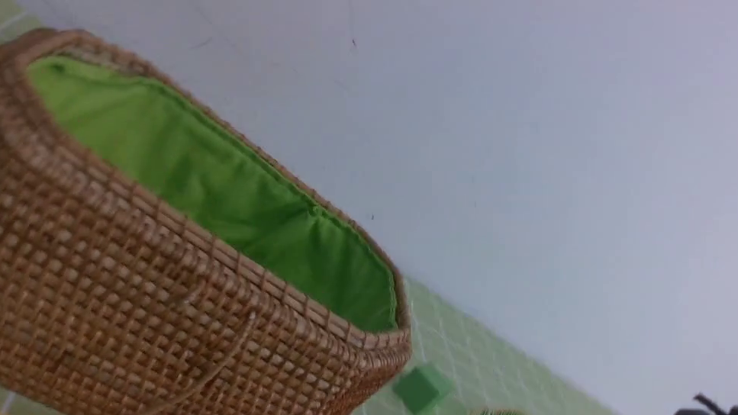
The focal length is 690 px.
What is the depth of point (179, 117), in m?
0.430
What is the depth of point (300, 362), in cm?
36.1
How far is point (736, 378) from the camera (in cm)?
104.7
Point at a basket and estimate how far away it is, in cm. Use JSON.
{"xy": [147, 305], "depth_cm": 32.4}
